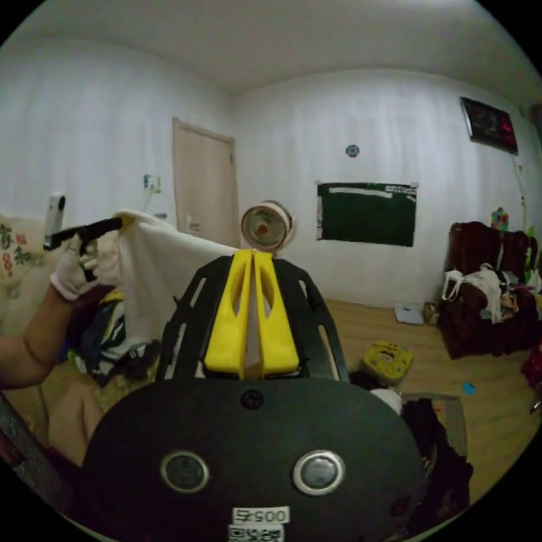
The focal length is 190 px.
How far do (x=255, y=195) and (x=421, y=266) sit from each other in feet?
7.785

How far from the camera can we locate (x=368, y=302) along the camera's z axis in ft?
7.476

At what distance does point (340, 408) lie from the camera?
45 millimetres

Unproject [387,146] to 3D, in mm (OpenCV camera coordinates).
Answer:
(1386, -1403, 1633)

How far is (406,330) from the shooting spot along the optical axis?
1.694 m

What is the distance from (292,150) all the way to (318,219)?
955mm

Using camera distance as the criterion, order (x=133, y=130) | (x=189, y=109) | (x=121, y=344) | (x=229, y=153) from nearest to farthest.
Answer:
(x=121, y=344)
(x=133, y=130)
(x=189, y=109)
(x=229, y=153)

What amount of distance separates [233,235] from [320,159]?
155.3cm

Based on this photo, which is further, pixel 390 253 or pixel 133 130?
pixel 390 253

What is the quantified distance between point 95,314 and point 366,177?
2749 mm

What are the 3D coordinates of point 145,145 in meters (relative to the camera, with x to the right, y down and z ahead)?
(-1.165, -1.162, 1.252)

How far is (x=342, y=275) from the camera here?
2.325 m

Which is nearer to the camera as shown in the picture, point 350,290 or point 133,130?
point 133,130

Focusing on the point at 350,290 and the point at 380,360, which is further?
the point at 350,290

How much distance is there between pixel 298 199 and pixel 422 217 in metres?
1.553

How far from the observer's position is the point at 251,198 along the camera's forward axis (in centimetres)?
249.1

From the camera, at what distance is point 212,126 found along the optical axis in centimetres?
190.0

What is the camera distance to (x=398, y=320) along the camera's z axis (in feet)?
6.148

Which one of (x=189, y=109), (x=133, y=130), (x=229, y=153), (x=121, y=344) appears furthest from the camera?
(x=229, y=153)

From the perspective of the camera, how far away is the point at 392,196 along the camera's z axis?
5.883 ft

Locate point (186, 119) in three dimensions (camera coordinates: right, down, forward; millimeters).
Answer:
(-945, -1715, 1553)

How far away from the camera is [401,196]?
1750mm

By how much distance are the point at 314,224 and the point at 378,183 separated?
0.923m
